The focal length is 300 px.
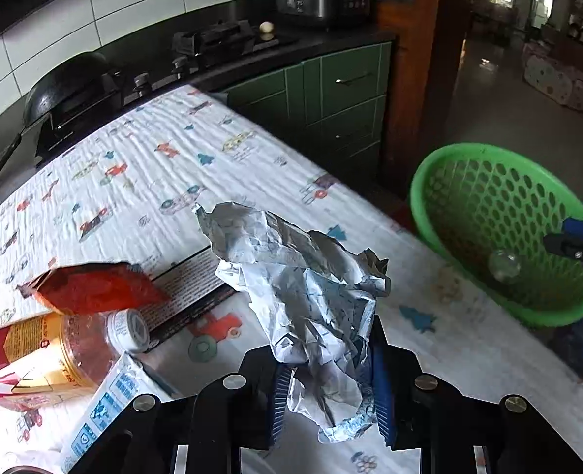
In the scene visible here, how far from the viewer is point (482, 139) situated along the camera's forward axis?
1665 millimetres

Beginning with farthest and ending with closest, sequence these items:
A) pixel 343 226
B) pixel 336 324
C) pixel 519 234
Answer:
1. pixel 519 234
2. pixel 343 226
3. pixel 336 324

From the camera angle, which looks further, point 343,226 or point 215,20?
point 215,20

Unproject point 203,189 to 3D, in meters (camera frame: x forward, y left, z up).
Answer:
(0.312, 0.094, 0.051)

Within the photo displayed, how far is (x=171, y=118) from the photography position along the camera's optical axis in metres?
0.438

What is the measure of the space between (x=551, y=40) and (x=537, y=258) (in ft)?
16.626

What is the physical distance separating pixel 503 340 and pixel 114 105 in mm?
812

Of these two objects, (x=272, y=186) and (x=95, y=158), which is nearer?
(x=272, y=186)

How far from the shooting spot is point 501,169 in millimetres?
359

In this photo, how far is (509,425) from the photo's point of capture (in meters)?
0.047

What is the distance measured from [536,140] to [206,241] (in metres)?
2.507

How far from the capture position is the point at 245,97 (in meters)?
0.687

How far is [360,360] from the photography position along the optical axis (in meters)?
0.094

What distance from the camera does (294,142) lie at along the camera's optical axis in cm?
89.1

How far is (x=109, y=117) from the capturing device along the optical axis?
0.528 m

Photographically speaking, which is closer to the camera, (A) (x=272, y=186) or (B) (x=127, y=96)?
(A) (x=272, y=186)

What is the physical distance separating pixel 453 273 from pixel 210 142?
1.046ft

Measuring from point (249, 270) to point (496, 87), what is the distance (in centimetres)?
340.5

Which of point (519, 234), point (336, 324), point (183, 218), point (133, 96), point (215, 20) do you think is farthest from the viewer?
point (215, 20)

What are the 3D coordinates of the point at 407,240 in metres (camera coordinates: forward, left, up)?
(0.242, -0.097, -0.003)

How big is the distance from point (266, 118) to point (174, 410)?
0.789m

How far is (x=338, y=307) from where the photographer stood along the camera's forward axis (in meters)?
0.096

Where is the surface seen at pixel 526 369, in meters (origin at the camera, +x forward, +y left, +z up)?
(0.155, -0.167, -0.097)
